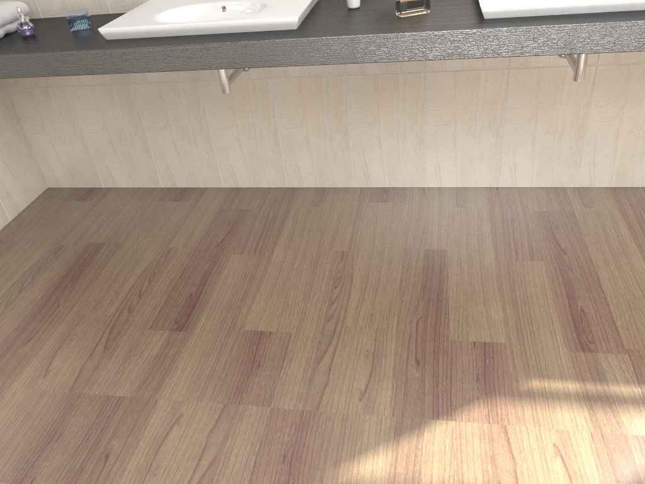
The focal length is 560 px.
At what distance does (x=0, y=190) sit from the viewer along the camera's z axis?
2441mm

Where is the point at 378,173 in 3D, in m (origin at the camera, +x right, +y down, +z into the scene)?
(0.24, -0.29, 2.40)

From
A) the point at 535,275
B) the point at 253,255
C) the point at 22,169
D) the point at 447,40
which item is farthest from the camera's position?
the point at 22,169

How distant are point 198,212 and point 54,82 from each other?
83 centimetres

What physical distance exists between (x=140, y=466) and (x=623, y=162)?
79.6 inches

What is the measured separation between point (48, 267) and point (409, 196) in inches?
57.9

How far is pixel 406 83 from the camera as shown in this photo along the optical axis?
2.15 meters

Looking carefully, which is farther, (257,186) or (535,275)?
(257,186)

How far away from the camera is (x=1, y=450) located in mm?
1481

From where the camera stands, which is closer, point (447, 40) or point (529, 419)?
point (529, 419)

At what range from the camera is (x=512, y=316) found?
5.61ft

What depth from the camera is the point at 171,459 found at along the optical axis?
4.63ft

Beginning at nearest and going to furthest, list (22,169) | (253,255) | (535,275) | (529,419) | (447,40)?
(529,419) < (447,40) < (535,275) < (253,255) < (22,169)

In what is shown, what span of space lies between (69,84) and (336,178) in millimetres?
1212

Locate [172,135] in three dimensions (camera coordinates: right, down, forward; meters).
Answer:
(-0.66, -0.47, 2.46)

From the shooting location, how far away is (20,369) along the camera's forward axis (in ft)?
5.66

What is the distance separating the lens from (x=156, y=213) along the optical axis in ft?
7.98

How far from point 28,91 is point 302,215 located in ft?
4.37

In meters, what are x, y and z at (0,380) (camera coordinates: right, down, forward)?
(-0.98, 0.42, 1.70)

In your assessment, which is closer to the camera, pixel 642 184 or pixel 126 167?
pixel 642 184

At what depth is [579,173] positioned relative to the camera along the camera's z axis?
2.25 meters

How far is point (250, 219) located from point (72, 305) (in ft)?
2.47

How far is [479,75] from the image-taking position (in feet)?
6.86
